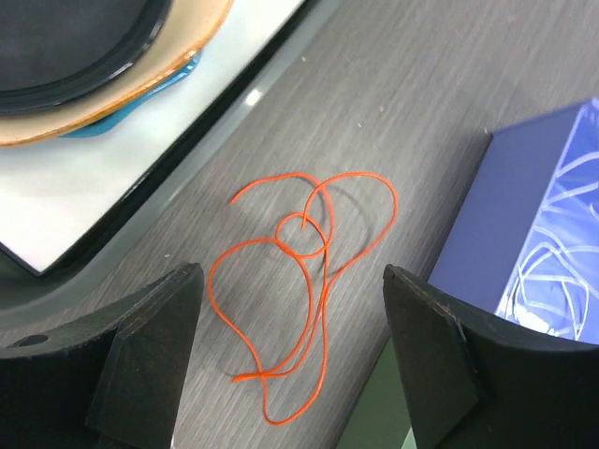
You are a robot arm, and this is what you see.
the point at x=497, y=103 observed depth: 28.8 centimetres
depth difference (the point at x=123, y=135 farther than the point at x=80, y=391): 11.6 centimetres
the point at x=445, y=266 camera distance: 25.7 centimetres
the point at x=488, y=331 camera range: 7.8 centimetres
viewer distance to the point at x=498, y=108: 28.9 centimetres
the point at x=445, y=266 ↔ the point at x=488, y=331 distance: 19.0 centimetres
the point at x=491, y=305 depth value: 20.3 centimetres
